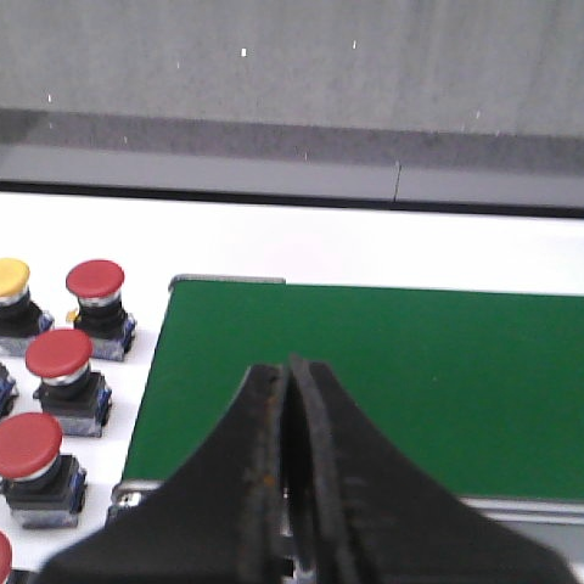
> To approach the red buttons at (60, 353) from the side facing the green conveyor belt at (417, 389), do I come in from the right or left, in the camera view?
Right
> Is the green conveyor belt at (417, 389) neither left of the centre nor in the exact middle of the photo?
Yes
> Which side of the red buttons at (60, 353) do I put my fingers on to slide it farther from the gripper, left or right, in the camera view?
Right
